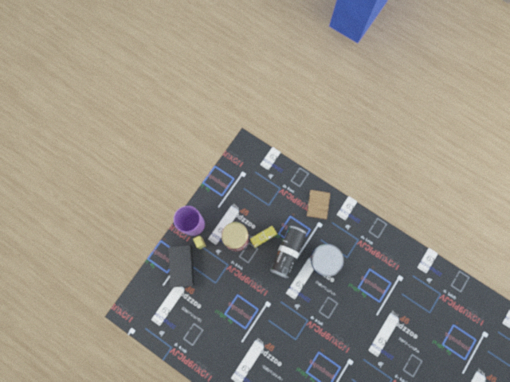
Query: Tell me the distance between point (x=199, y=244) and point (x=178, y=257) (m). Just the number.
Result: 0.069
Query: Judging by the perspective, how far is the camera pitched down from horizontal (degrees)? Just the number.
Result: 78
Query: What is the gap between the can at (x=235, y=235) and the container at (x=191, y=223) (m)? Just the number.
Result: 0.061
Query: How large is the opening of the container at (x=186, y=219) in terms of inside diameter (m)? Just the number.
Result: 0.065
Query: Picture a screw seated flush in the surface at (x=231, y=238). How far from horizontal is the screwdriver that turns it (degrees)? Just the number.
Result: 90
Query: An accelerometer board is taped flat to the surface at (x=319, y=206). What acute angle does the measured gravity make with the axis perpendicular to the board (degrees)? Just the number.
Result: 0
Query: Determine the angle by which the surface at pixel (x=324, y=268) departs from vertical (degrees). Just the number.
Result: 89
